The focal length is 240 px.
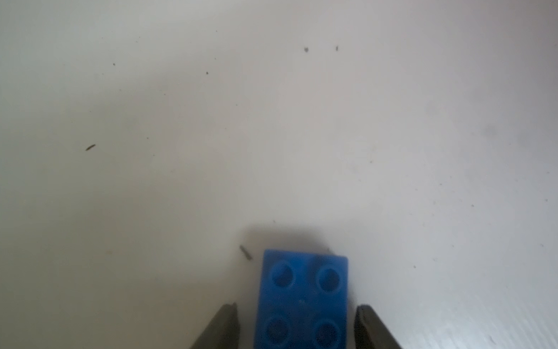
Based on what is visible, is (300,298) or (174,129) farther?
(174,129)

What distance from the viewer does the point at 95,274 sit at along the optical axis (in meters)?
0.10

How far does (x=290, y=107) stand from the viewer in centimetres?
12.0

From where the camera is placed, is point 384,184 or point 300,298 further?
point 384,184

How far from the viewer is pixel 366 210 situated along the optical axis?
0.10m

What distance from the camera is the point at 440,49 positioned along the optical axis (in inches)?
4.90

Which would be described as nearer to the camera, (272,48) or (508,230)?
(508,230)

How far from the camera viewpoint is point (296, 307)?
0.08m

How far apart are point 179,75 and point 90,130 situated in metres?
0.05

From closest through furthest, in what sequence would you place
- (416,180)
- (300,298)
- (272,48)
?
(300,298) → (416,180) → (272,48)

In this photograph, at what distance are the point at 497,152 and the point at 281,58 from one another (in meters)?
0.12

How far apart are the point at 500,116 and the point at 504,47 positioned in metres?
0.04

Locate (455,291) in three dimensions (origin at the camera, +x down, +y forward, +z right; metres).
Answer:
(0.046, 0.094, 0.075)

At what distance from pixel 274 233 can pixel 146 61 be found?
0.11 meters

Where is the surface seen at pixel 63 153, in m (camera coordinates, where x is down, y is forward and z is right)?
(-0.009, 0.119, -0.099)

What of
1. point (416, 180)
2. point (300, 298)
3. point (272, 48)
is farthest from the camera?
point (272, 48)

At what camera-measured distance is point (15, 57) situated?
5.31 inches

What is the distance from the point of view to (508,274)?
0.09m

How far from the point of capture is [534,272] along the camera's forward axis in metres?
0.09

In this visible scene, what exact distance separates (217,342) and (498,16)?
0.668 feet

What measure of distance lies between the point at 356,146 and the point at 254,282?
0.07 meters

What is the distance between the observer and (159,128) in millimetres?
120

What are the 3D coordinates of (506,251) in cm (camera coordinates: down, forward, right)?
(3.2, 9.6, 10.0)
